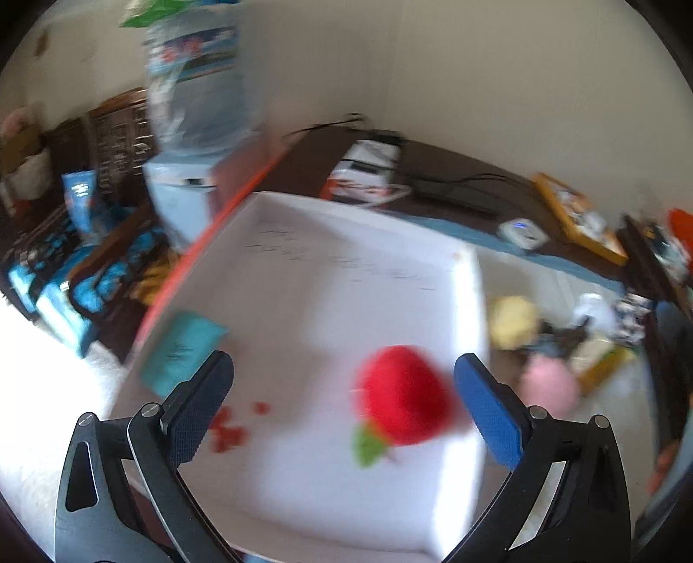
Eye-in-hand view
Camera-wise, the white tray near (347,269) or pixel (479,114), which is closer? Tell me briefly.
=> The white tray near (347,269), it seems.
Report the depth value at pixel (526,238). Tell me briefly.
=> 33.8 centimeters from the camera.
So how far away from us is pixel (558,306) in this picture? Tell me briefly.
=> Approximately 27.4 centimeters.
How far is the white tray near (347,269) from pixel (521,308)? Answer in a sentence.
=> They're about 17.5 centimeters apart.
